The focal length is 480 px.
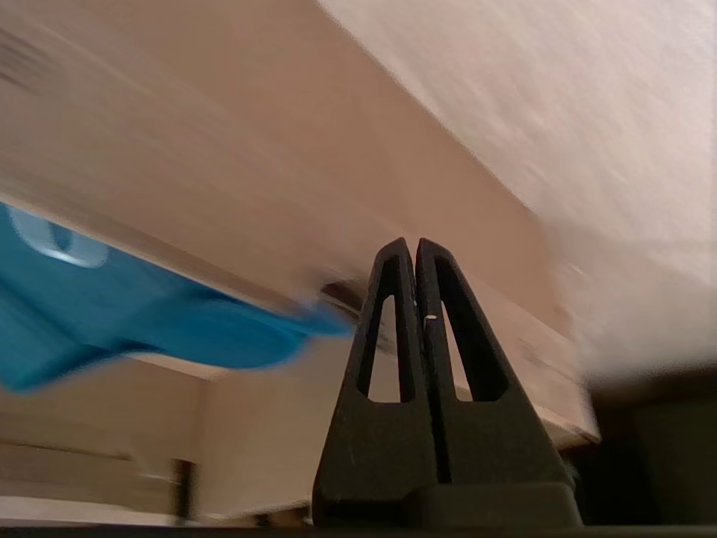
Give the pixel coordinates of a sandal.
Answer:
(80,321)

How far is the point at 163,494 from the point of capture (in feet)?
1.168

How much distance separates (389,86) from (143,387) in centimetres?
31.0

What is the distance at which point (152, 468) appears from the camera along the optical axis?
0.359 metres

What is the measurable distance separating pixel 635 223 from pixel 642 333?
16.0 cm

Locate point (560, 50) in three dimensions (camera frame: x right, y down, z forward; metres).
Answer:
(0.081, -0.087, 0.189)

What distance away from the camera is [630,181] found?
250 mm

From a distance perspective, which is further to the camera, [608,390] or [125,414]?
[608,390]

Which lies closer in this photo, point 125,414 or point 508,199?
point 508,199

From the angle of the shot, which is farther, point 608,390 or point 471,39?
point 608,390

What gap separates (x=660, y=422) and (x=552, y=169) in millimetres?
355

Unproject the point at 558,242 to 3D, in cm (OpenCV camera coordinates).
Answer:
(12.2, -1.6, 29.1)

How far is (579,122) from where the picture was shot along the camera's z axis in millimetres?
218

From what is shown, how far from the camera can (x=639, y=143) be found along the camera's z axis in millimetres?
229

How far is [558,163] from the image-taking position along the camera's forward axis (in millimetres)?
238

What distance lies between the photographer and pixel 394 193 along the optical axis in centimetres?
16.5

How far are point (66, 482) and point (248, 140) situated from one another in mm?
315

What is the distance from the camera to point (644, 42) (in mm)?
187
